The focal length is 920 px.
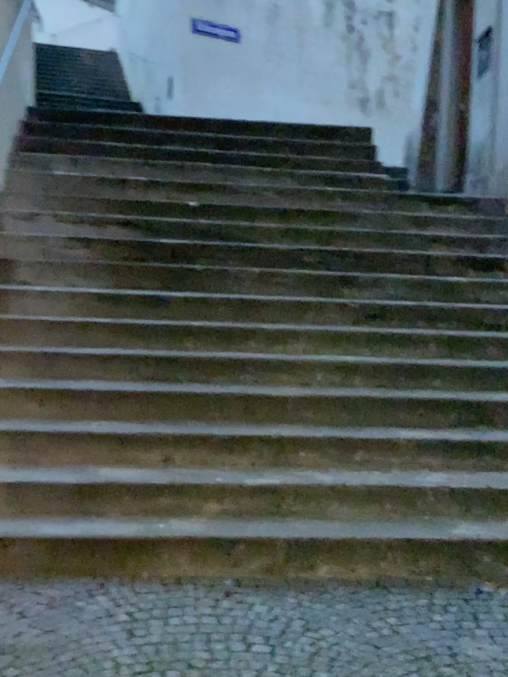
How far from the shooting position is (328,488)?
4.09 m

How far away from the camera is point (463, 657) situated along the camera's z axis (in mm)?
2965

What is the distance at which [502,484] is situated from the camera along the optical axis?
13.6ft

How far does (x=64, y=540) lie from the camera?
3.75 metres

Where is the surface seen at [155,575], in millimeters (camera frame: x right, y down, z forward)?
(-388, 938, 3625)

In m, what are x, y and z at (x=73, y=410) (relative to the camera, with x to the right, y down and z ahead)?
(-0.86, 0.35, 4.41)

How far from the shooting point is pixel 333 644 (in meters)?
3.04

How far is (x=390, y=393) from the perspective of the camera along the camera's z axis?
4.74 meters

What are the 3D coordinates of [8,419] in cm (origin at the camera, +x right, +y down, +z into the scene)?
(-113, 38, 428)

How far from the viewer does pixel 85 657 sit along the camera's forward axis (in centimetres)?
283

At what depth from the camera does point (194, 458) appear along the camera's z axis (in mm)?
4176

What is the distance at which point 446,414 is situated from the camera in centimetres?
460
